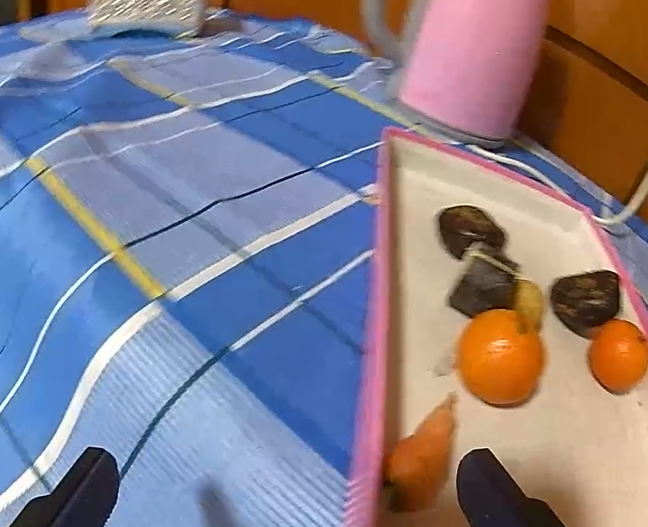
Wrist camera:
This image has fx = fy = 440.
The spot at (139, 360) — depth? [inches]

6.3

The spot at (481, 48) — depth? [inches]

14.3

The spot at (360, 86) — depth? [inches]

18.8

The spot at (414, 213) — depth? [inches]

11.2

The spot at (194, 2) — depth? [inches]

20.6

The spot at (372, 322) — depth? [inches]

6.8

